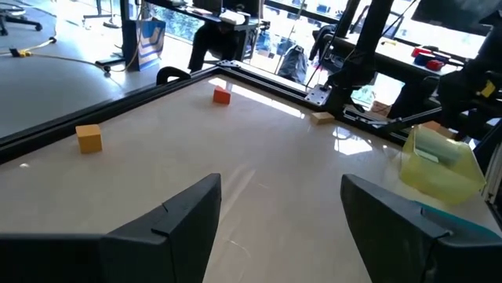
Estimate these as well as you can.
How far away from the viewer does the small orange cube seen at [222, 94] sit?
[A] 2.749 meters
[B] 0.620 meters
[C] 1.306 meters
[B] 0.620 meters
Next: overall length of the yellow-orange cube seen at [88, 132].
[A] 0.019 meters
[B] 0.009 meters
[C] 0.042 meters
[C] 0.042 meters
